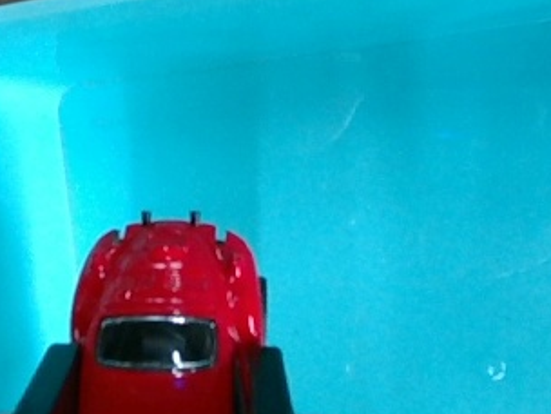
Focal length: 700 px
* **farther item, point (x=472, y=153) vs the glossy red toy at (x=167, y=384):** point (x=472, y=153)
